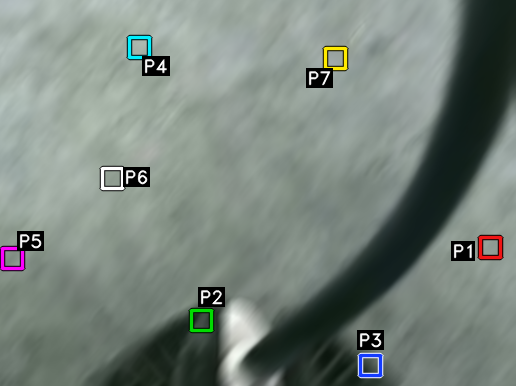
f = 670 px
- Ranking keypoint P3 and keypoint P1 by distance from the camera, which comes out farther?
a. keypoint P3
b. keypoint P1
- b
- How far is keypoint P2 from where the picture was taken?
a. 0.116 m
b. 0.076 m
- a
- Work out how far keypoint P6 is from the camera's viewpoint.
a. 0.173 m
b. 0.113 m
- a
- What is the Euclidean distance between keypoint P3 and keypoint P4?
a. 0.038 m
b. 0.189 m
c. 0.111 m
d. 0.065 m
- c
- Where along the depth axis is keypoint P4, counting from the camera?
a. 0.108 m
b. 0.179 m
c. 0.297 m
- b
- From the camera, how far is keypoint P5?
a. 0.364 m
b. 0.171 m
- b
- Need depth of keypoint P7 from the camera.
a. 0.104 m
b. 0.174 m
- b
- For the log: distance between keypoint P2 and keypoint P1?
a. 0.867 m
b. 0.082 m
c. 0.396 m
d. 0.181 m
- b
